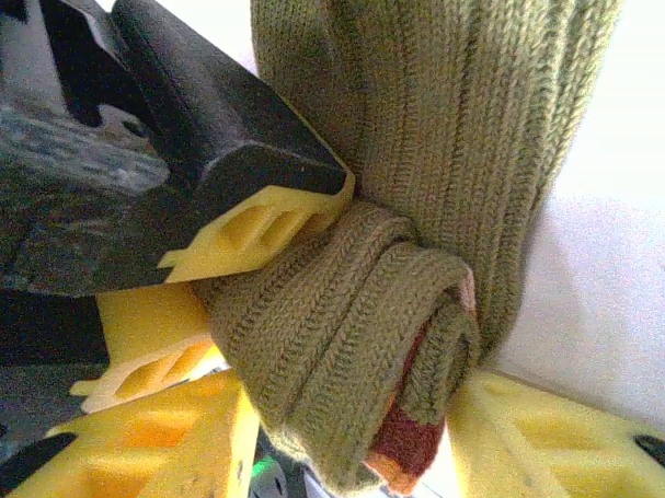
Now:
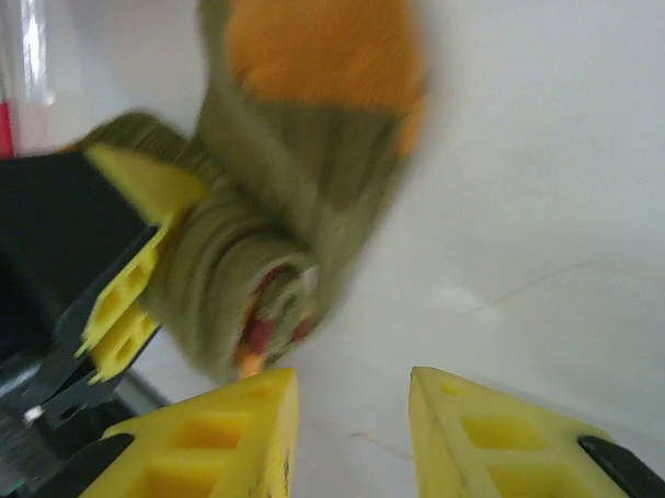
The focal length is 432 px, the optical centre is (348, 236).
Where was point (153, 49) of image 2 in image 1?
out of view
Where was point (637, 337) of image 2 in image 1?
out of view
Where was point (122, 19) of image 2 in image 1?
out of view
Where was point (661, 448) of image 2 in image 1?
out of view
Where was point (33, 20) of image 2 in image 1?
out of view
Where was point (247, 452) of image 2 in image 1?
on the gripper
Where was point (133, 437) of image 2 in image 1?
on the gripper
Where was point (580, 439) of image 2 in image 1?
on the gripper
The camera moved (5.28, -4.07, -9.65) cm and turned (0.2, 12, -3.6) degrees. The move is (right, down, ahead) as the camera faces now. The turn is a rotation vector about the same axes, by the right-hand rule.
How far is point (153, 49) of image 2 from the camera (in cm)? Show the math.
In image 1: out of view, so can't triangulate
Depth by eye ≈ 18.5 cm
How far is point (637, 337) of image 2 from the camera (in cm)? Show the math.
In image 1: out of view, so can't triangulate
Depth by eye ≈ 8.4 cm
